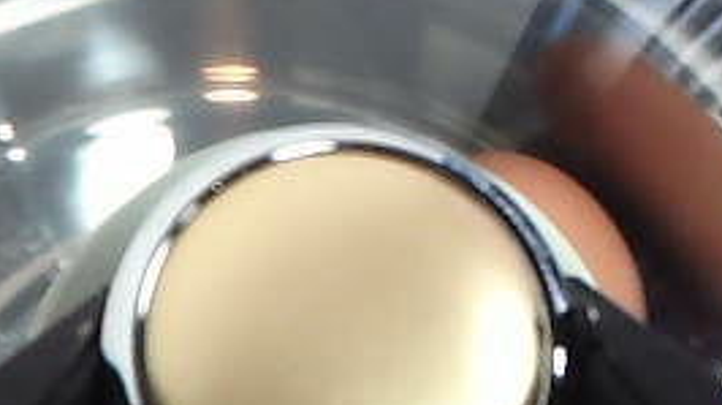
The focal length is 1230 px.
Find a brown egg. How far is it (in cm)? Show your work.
Position in the image: (601, 237)
Opposite edges: (509, 153), (642, 289)
Size in the image = √((642 - 509)² + (289 - 153)²) = 190 px
Actual size ≈ 3.9 cm
Distance = focal length × actual size / size in the image = 1230 × 3.9 / 190 = 25.2 cm
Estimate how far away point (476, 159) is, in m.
0.271
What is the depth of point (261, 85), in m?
0.269
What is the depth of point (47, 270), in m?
0.266
